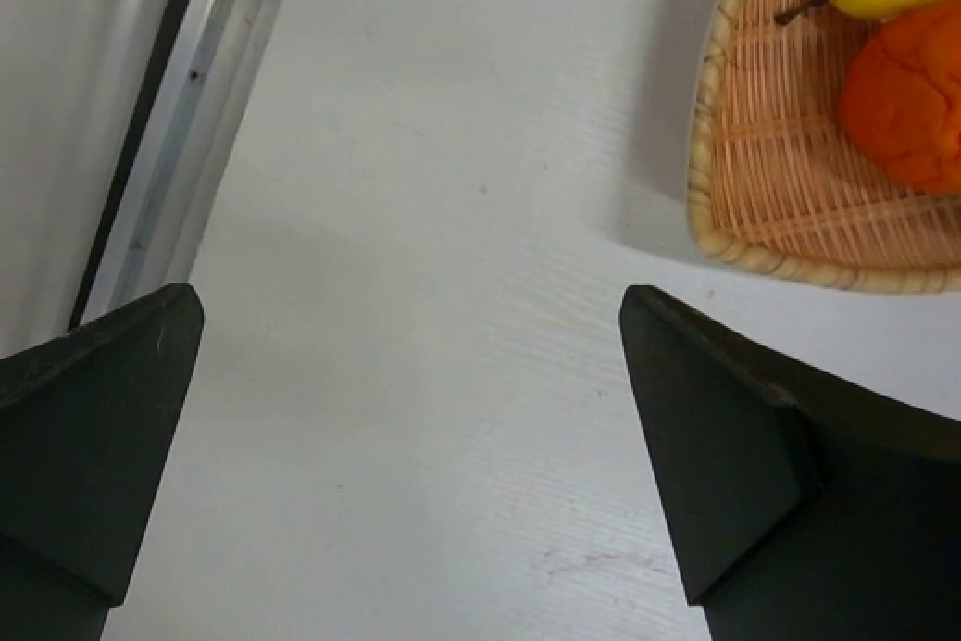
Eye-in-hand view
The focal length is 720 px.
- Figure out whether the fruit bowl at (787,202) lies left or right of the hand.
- Right.
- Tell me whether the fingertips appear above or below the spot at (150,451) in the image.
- Above.
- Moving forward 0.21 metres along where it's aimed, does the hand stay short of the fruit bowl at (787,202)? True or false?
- False.
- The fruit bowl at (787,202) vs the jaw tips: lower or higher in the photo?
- Higher.
